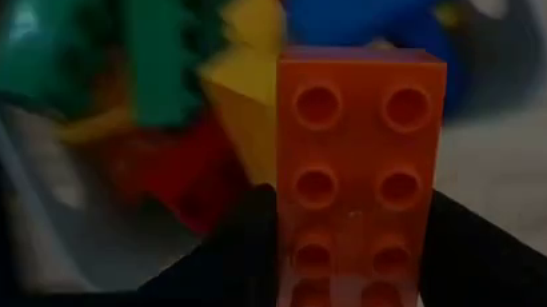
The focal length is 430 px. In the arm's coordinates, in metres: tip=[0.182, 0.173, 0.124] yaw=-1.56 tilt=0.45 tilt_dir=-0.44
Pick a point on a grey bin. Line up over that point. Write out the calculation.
Grey bin: at (119, 246)
Where the gripper would land: (351, 211)
Offset right in the picture ≈ -0.070 m
Offset up in the picture ≈ -0.019 m
Picture right, in the arm's axes = (cos(yaw), sin(yaw)) = (cos(-1.56), sin(-1.56)) = (0.011, -1.000)
Picture up, in the arm's axes = (-sin(yaw), cos(yaw)) = (1.000, 0.011)
Move = offset right × picture right + offset up × picture up = -0.070 × (0.011, -1.000) + (-0.019) × (1.000, 0.011) = (-0.020, 0.070) m
Goal = tip + move = (0.182, 0.173) + (-0.020, 0.070) = (0.162, 0.243) m
Length of the move = √((-0.020)² + 0.070²) = 0.073 m
Lined up already (within 0.02 m)? 0.073 ≥ 0.02, so no
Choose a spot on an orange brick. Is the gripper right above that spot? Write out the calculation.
Orange brick: at (359, 96)
Where the gripper would land: (351, 211)
Offset right in the picture ≈ -0.008 m
Offset up in the picture ≈ 0.025 m
Picture right, in the arm's axes = (cos(yaw), sin(yaw)) = (cos(-1.56), sin(-1.56)) = (0.011, -1.000)
Picture up, in the arm's axes = (-sin(yaw), cos(yaw)) = (1.000, 0.011)
Move = offset right × picture right + offset up × picture up = -0.008 × (0.011, -1.000) + 0.025 × (1.000, 0.011) = (0.025, 0.008) m
Goal = tip + move = (0.182, 0.173) + (0.025, 0.008) = (0.207, 0.181) m
Length of the move = √(0.025² + 0.008²) = 0.026 m
Lined up (within 0.02 m)? 0.026 ≥ 0.02, so no
